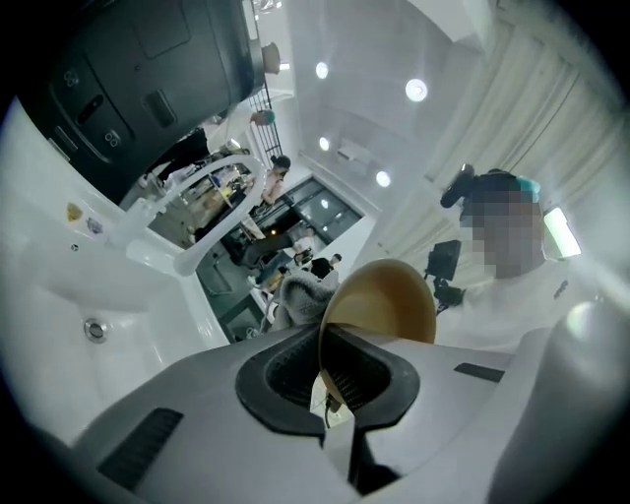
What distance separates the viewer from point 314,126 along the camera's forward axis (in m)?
4.46

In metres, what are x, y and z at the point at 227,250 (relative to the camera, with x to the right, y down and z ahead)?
(-0.883, -0.009, 1.325)

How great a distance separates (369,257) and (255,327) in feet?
9.60

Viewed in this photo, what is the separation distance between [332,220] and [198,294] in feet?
17.37

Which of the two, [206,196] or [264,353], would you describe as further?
[206,196]

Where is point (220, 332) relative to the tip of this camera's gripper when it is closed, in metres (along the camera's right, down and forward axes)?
(-0.280, 0.169, 0.230)

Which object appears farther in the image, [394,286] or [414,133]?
[414,133]

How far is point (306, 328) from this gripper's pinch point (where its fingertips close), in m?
0.02

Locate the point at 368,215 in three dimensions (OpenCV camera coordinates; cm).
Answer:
(177.9, -130.9, 516.0)

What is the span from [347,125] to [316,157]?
2.11 meters

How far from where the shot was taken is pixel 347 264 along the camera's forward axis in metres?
4.42

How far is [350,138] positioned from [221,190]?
426.0 centimetres

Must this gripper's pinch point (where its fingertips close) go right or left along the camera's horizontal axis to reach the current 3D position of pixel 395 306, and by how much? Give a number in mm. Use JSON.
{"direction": "right", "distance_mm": 70}

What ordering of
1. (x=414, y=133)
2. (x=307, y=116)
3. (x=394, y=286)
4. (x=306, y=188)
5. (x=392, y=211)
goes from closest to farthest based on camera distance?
(x=394, y=286) < (x=392, y=211) < (x=414, y=133) < (x=307, y=116) < (x=306, y=188)

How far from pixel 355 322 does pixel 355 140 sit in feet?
16.74

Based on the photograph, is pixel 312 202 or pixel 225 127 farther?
pixel 312 202

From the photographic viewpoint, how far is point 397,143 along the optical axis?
9.849 ft

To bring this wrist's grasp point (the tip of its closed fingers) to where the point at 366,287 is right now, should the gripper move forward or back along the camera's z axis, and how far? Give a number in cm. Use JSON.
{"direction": "forward", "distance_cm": 2.5}

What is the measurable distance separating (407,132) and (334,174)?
312.9 cm

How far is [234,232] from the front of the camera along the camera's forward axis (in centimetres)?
149.9

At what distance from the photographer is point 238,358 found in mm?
58

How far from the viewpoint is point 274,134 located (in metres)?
4.59

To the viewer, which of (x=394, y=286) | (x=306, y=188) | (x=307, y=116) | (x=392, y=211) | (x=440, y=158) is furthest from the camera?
(x=306, y=188)

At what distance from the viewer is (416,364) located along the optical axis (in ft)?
0.17

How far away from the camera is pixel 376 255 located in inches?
129.68

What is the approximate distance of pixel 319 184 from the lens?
6005 mm

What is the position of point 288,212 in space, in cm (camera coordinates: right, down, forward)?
(-113.1, -148.1, 547.1)
